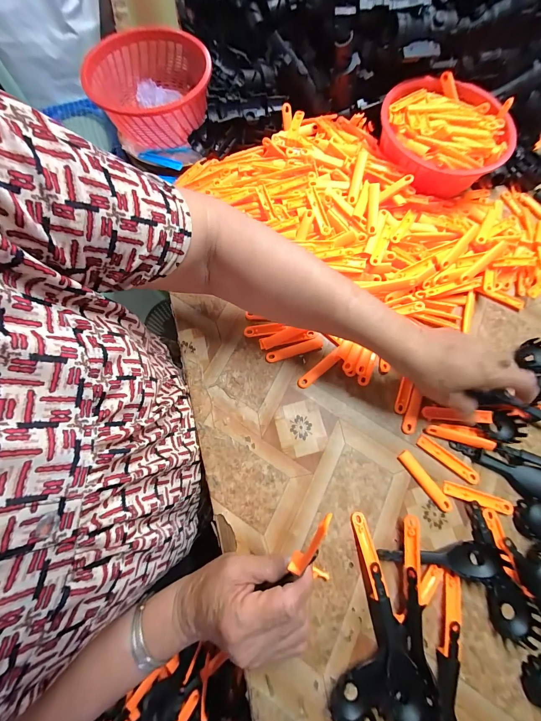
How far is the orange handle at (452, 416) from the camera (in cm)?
33.7
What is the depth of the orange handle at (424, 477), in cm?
32.7
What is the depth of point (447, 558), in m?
0.285
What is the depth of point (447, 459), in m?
0.330
